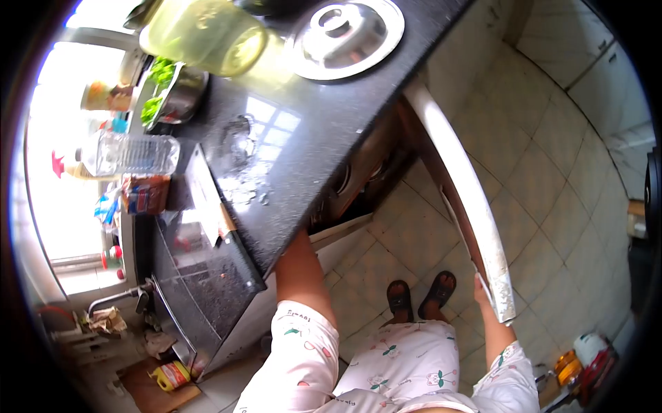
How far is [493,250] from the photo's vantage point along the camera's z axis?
177 millimetres

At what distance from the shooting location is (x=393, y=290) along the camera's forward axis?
36.30 inches

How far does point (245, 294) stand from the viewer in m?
0.28

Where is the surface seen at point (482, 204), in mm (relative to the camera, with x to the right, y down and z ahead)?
(148, 4, 184)

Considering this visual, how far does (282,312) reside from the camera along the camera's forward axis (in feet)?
0.95

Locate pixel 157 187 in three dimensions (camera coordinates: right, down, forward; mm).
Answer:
(-407, -32, 341)

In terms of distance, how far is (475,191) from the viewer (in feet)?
0.62

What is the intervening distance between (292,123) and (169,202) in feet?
1.37

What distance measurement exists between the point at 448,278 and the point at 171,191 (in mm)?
1073

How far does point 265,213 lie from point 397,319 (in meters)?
0.93

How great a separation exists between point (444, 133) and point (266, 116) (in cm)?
21.5

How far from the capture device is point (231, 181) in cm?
27.7

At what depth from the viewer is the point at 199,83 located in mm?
294

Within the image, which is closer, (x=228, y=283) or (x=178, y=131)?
(x=228, y=283)

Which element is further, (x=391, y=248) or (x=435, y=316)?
(x=391, y=248)

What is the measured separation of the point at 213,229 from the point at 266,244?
11.2 cm

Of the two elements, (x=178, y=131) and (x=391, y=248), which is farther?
(x=391, y=248)

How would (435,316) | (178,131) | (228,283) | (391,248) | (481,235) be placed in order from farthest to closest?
1. (391,248)
2. (435,316)
3. (178,131)
4. (228,283)
5. (481,235)

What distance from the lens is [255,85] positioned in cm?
25.7

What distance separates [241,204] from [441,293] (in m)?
0.90

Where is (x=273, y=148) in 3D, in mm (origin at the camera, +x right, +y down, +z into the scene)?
(-80, -64, 242)

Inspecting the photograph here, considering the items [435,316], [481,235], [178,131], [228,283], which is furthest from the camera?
[435,316]

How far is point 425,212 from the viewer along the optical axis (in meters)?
0.88
